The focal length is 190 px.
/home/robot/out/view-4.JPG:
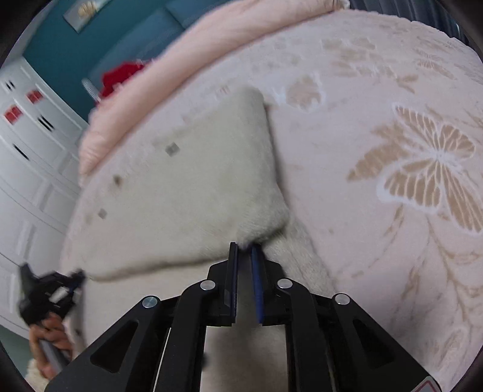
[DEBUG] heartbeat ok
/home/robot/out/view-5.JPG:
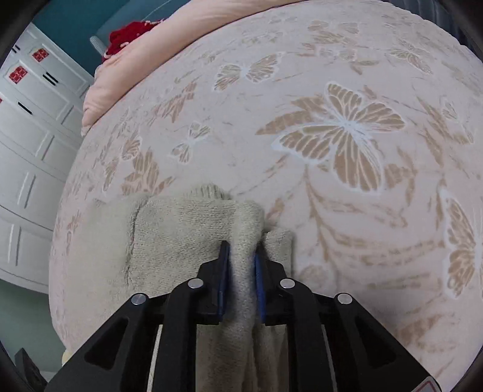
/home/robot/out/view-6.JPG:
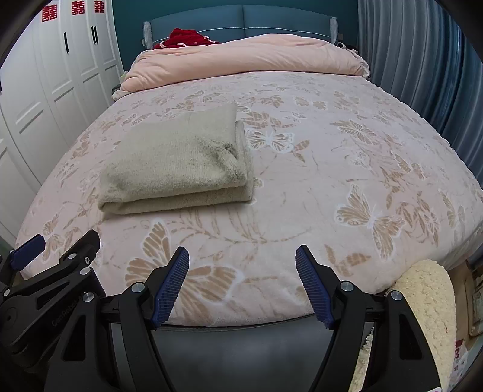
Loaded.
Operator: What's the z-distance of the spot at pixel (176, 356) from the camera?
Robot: Roughly 167 millimetres from the viewpoint.
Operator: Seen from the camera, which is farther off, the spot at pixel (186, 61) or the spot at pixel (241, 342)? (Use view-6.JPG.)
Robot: I'd go with the spot at pixel (186, 61).
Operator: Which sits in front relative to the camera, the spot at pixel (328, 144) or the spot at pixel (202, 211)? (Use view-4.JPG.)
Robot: Closer: the spot at pixel (328, 144)
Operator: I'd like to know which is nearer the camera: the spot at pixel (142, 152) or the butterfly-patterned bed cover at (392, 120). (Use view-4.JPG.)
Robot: The butterfly-patterned bed cover at (392, 120) is in front.
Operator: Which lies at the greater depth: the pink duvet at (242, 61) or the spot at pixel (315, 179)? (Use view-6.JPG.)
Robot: The pink duvet at (242, 61) is further away.
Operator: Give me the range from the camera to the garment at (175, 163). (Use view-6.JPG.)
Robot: I'd say 254 millimetres.
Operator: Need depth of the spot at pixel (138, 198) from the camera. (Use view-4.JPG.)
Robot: It's 268 millimetres away.
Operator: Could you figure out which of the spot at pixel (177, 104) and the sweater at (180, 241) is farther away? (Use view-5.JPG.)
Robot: Farther: the spot at pixel (177, 104)
